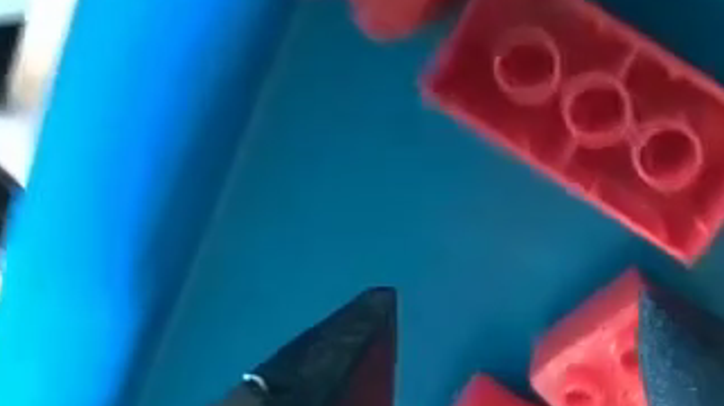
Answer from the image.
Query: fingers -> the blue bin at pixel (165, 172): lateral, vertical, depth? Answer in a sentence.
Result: In the end effector's own frame, reaching the blue bin at pixel (165, 172) takes a move of 78 mm to the left, 5 mm up and 60 mm forward.
